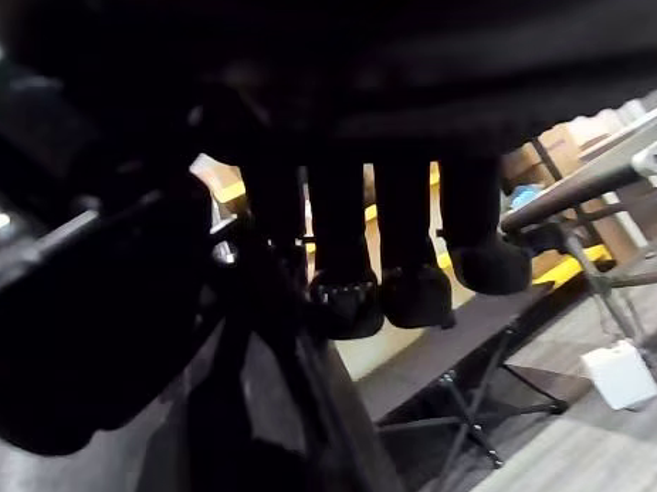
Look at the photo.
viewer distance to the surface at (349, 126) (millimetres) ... 60
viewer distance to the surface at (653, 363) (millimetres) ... 1367
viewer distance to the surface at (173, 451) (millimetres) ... 73
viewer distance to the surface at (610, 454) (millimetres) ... 1108
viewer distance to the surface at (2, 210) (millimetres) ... 55
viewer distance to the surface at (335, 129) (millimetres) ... 61
